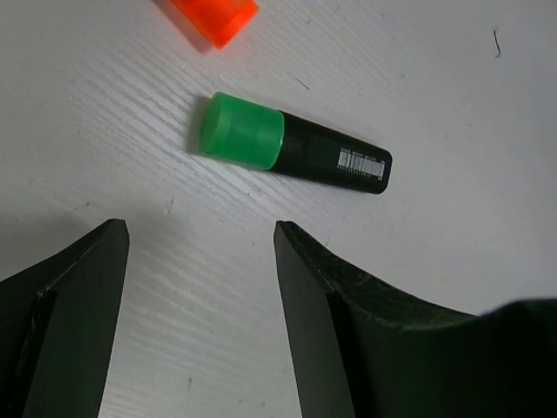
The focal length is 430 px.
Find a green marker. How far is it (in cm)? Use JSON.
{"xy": [247, 133], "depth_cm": 17.9}
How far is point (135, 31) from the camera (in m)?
0.17
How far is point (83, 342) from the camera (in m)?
0.10
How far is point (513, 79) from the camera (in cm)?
28.0
